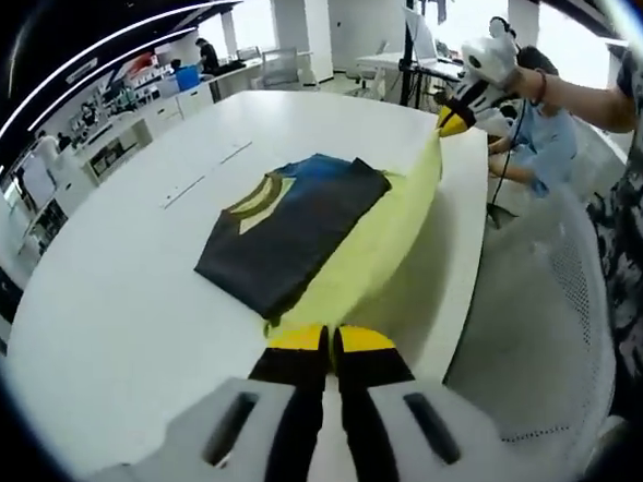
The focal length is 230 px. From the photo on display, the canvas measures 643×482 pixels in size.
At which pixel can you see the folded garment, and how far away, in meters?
[290,229], 0.340 meters

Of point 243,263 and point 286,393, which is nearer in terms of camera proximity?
point 286,393

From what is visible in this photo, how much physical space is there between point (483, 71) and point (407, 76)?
766 mm

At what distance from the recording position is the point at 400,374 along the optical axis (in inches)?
2.74

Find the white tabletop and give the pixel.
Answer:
[121,300]

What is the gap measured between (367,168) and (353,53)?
4977 millimetres

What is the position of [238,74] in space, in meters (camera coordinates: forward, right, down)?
(2.582, -1.249, -2.426)

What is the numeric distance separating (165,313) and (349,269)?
0.28 m

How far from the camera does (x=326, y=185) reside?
15.52 inches

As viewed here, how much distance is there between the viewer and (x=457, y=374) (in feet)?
0.64

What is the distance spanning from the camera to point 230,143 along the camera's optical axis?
57.4 centimetres

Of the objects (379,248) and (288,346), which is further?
(379,248)

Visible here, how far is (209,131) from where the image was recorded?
676 mm

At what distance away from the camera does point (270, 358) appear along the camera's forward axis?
8.5cm

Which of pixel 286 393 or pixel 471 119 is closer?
pixel 286 393

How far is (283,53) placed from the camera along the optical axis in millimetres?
2164

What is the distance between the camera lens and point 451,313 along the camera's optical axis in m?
0.24

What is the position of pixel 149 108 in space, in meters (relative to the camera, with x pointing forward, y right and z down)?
(1.660, -1.900, -1.405)

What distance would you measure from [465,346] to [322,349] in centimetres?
22.1

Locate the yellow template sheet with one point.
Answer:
(389, 240)
